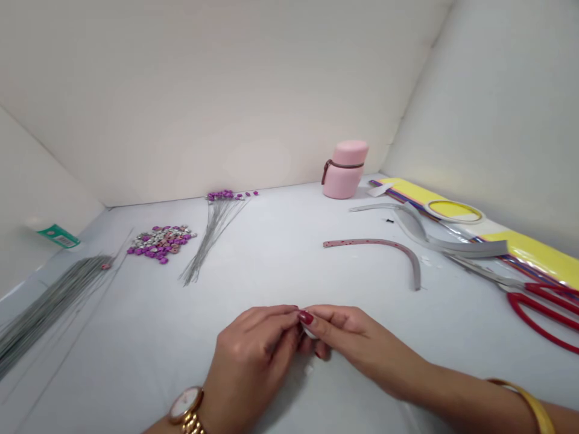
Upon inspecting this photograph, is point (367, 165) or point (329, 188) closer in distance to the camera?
point (329, 188)

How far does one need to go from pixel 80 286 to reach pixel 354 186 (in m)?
0.594

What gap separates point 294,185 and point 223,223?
26.9cm

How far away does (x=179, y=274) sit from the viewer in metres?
0.279

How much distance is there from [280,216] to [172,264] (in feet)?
0.823

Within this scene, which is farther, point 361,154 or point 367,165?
point 367,165

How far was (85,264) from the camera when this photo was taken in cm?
27.5

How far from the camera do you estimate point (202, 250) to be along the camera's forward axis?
32.8 centimetres

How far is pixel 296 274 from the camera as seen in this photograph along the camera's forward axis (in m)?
0.299

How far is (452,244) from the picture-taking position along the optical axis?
0.376m

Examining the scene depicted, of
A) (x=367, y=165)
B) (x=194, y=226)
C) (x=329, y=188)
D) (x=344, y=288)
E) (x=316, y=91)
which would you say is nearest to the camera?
(x=344, y=288)

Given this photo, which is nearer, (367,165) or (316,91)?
(316,91)

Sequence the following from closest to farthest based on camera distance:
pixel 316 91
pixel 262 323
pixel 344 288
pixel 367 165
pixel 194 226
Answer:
pixel 262 323 < pixel 344 288 < pixel 194 226 < pixel 316 91 < pixel 367 165

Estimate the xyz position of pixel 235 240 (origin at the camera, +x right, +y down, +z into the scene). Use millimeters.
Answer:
(-109, 63, 358)

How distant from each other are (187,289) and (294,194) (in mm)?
380

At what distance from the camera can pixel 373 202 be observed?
490 millimetres

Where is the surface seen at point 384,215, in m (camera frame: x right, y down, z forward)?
(0.195, -0.004, 0.442)

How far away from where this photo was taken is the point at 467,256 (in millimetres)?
353

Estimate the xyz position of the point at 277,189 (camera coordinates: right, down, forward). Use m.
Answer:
(-0.039, -0.104, 0.541)

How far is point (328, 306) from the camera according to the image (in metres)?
0.214

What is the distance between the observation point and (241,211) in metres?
0.439

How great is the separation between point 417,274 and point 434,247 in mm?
86

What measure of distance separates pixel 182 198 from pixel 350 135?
0.546 m
